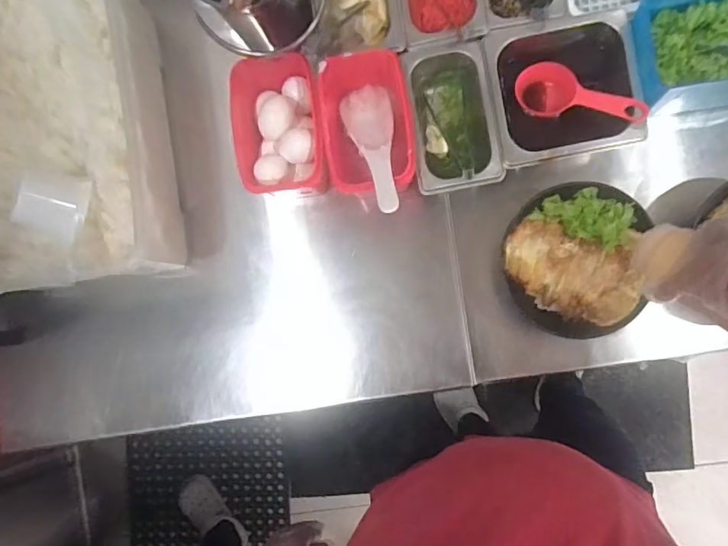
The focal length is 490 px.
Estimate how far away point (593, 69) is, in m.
0.579
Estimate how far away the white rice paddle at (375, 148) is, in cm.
59.2
